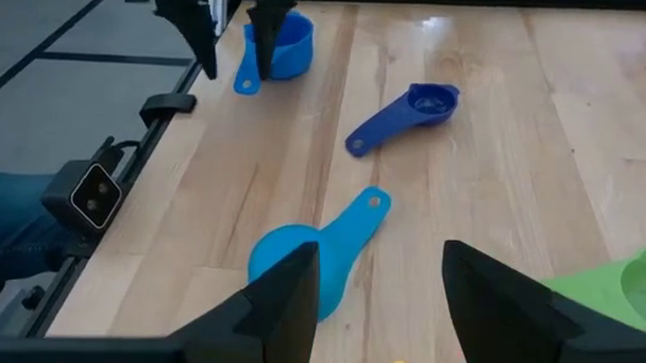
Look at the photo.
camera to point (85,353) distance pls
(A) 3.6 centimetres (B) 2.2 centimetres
A
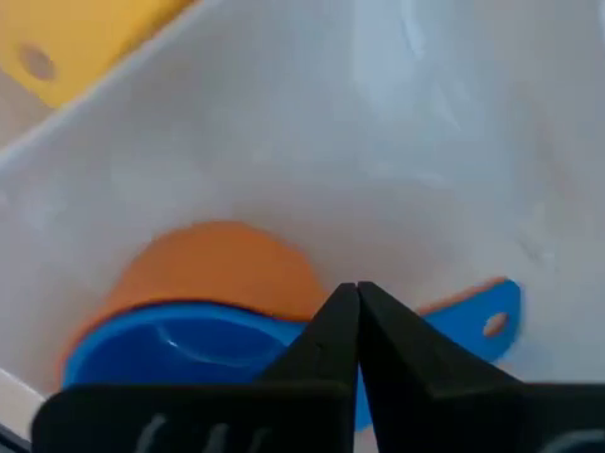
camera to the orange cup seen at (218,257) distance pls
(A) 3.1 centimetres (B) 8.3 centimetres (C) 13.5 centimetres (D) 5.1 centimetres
C
